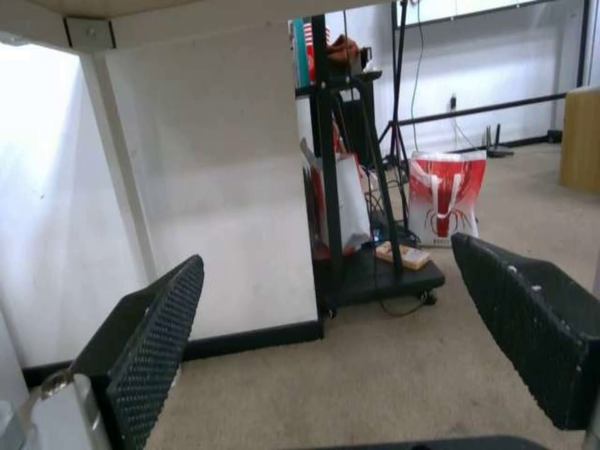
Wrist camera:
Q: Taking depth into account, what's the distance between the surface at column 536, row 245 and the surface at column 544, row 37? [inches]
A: 92.7 inches.
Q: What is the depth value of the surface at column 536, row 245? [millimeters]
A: 1270 millimeters.
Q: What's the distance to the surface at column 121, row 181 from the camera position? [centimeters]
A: 75.9 centimeters.
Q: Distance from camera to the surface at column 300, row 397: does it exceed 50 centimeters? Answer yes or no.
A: Yes.
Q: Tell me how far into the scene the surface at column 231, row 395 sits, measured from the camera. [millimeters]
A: 826 millimeters.
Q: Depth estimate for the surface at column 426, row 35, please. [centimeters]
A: 271.1 centimeters.
